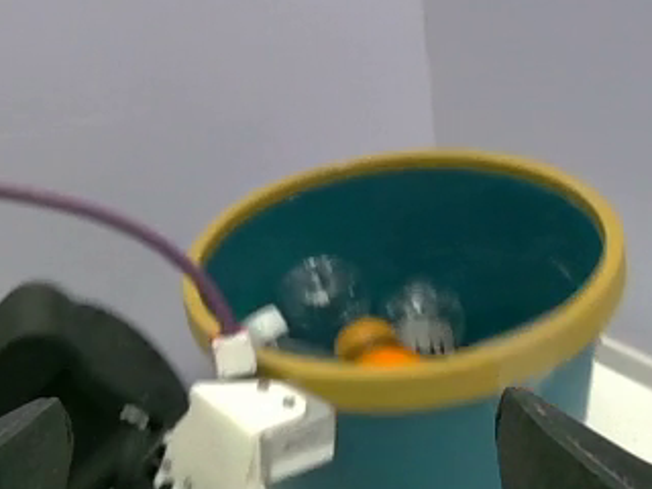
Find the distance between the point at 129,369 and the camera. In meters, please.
0.264 m.
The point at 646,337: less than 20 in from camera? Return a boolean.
False
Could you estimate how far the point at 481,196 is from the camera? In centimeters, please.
53.9 cm.
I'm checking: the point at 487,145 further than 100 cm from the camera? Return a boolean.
False
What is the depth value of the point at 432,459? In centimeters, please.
39.1 cm.
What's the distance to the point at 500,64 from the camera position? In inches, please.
30.4 in.
